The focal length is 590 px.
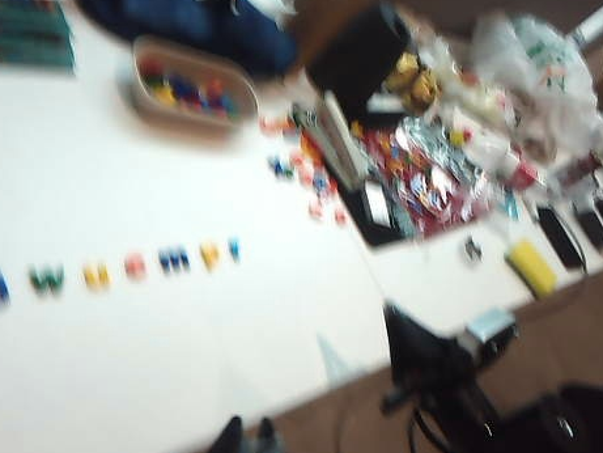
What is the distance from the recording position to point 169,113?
759 mm

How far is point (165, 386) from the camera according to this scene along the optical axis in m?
0.592

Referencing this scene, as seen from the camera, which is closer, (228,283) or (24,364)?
(24,364)

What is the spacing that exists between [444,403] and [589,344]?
2.573 m

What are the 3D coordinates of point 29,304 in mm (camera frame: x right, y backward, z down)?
(-250, -555, 71)

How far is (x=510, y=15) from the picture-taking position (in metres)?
1.443

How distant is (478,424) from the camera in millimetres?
577

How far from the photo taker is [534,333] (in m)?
2.595

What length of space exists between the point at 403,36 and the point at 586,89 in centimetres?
64.1

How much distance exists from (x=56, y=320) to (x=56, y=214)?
0.118m

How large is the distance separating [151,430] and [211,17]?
22.38 inches

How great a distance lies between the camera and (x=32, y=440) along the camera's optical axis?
49.9 cm

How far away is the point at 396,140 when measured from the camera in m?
1.118

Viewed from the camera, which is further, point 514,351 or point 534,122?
point 514,351

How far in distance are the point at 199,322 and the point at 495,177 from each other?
826 mm

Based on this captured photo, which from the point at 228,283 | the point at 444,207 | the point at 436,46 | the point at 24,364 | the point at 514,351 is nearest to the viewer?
the point at 24,364

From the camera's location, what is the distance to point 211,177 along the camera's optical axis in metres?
0.785

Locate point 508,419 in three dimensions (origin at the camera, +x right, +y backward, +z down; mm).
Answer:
(197, -575, 184)

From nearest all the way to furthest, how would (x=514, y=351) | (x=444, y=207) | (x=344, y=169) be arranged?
1. (x=344, y=169)
2. (x=444, y=207)
3. (x=514, y=351)

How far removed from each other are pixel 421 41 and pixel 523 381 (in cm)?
158.4

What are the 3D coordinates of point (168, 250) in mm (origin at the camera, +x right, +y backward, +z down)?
(-152, -681, 27)

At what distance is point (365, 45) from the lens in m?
1.004

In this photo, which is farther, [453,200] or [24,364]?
[453,200]
